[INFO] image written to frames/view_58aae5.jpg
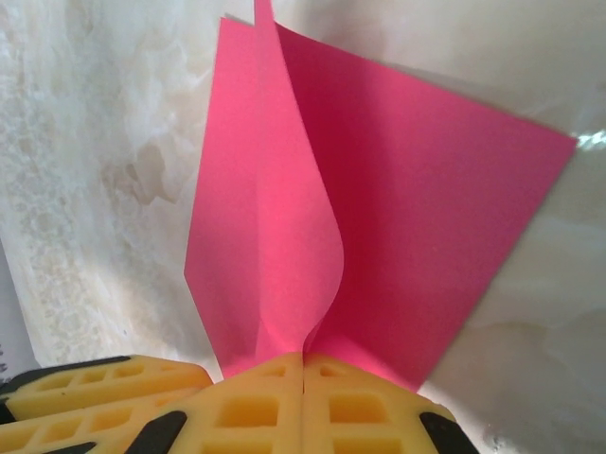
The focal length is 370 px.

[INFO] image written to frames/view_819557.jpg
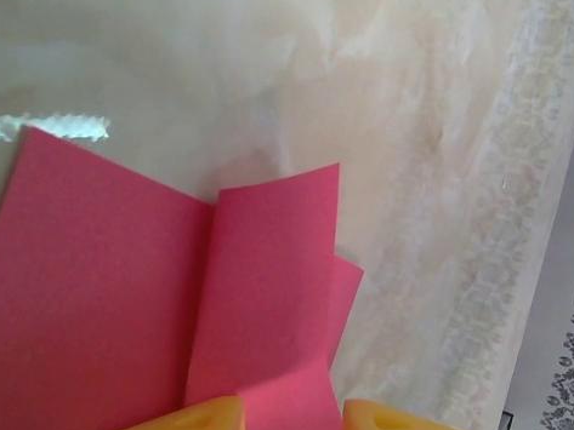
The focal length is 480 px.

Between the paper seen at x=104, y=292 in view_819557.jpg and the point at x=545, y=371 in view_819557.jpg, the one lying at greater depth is the point at x=545, y=371 in view_819557.jpg.
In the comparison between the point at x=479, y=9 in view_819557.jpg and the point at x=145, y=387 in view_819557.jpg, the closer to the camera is the point at x=145, y=387 in view_819557.jpg.
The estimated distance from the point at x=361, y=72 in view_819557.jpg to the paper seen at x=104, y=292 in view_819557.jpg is 76mm.
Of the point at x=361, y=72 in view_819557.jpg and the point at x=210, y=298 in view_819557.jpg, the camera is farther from the point at x=361, y=72 in view_819557.jpg.
